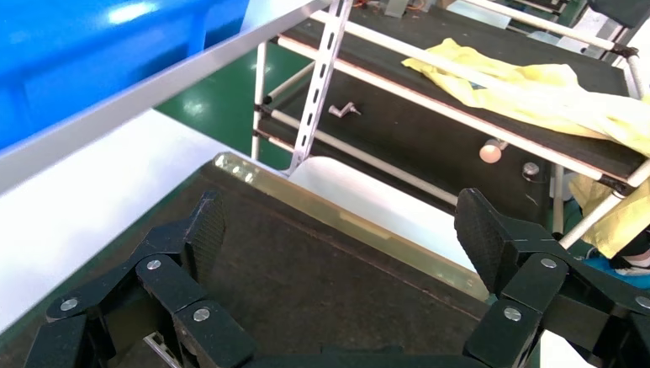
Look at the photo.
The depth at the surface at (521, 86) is 0.976 metres.
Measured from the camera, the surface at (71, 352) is 0.076 metres away.
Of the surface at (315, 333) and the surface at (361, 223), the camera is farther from the surface at (361, 223).
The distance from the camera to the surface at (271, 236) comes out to 0.500 metres.
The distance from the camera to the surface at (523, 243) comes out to 0.118 metres.
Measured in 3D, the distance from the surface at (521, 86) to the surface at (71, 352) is 1.109 metres.
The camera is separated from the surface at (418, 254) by 0.546 metres.
